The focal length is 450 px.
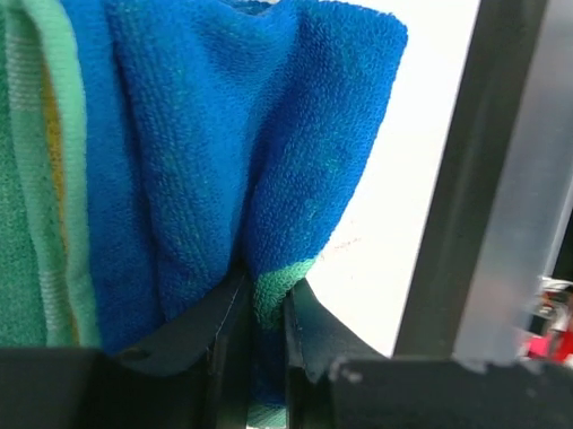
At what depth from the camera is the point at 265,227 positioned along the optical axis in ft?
0.381

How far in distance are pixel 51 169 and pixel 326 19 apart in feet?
0.236

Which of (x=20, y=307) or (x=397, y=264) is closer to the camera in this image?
(x=20, y=307)

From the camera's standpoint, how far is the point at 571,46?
455mm

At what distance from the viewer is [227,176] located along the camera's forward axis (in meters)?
0.109

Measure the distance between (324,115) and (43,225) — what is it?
70 mm

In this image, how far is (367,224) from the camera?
22.6cm

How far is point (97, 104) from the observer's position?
3.58 inches

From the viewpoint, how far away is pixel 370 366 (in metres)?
0.033

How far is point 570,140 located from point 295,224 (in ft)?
1.977

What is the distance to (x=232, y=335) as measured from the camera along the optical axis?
3.55 inches

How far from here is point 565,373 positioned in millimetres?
34

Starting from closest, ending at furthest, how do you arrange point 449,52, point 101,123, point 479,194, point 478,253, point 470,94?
point 101,123 → point 449,52 → point 470,94 → point 479,194 → point 478,253

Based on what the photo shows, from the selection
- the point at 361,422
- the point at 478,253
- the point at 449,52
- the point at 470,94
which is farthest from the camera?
the point at 478,253

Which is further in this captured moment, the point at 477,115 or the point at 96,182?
the point at 477,115

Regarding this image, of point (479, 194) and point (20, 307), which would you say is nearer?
point (20, 307)

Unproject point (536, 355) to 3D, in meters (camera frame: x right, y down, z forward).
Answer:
(0.440, 0.247, 0.774)

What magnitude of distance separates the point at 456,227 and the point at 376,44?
246 mm

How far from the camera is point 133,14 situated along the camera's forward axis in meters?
0.088

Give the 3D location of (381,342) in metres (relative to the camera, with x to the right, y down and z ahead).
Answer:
(0.060, 0.080, 0.277)

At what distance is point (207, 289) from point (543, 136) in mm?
460

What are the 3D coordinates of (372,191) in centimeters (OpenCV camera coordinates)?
(4.3, -1.1, 22.1)
